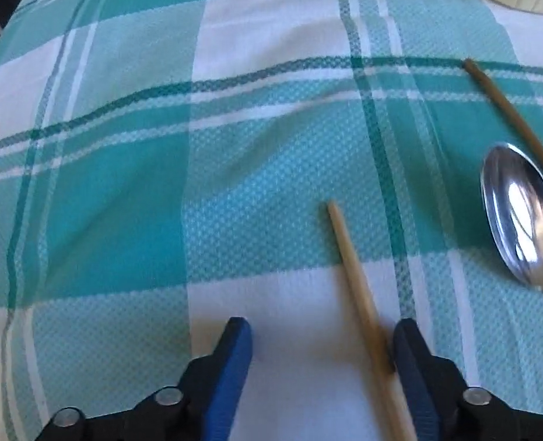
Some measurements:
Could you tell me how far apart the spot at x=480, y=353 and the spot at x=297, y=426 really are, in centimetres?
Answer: Looks like 7.3 centimetres.
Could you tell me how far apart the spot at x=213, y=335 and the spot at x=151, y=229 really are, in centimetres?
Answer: Looks like 4.9 centimetres.
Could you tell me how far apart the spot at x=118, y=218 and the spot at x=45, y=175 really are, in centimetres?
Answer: Looks like 5.9 centimetres.
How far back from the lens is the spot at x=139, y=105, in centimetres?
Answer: About 16.4 centimetres from the camera.
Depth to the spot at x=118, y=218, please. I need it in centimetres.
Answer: The spot at x=118, y=218 sits about 14.4 centimetres away.
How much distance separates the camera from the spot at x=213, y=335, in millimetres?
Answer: Around 126 millimetres.
